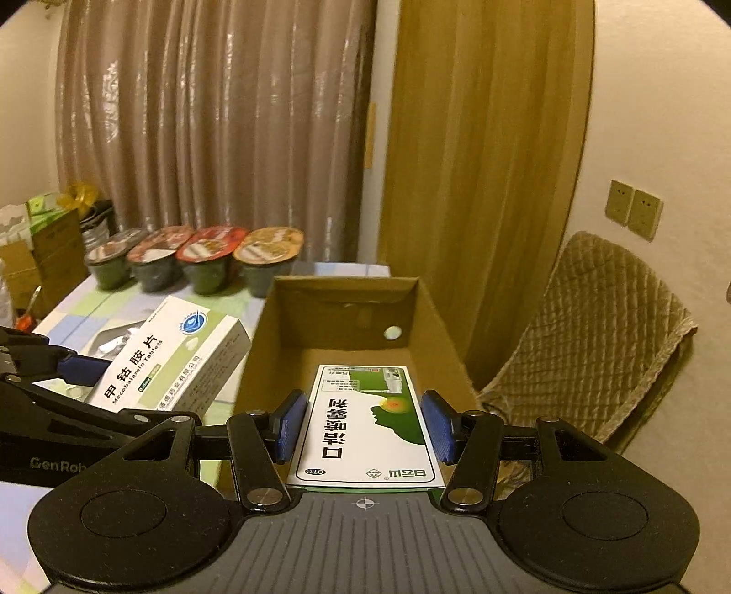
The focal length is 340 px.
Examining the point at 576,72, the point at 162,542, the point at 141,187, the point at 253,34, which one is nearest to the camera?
the point at 162,542

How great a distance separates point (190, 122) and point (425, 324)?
4.872 feet

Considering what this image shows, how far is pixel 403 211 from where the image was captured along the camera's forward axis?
75.9 centimetres

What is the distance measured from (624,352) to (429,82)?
0.67 meters

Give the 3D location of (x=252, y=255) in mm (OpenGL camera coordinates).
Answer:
(-213, 119, -627)

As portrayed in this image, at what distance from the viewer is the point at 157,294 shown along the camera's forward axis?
651mm

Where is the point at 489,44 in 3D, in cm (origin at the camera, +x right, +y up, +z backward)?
(27.8, 60.5, -53.9)

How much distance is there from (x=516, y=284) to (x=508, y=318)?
112mm

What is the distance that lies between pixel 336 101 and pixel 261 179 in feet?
1.70

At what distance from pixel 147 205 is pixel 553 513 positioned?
1880 mm

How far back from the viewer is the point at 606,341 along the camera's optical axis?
0.55 meters

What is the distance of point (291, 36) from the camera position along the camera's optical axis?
1.11 m

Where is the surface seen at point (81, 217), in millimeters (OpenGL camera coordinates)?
(-1347, 477, -1160)

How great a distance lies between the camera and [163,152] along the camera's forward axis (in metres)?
1.27

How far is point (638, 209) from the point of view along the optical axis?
20.00 inches

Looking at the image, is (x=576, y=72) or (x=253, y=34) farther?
(x=253, y=34)

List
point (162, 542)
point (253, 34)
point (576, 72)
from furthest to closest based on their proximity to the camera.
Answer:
point (253, 34), point (576, 72), point (162, 542)

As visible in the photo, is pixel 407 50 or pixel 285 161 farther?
pixel 285 161

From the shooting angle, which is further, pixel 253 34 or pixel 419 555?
pixel 253 34

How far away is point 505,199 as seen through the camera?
0.75 metres

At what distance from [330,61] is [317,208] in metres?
0.71

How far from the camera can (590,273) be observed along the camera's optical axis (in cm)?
62.3

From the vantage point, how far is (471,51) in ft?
1.81
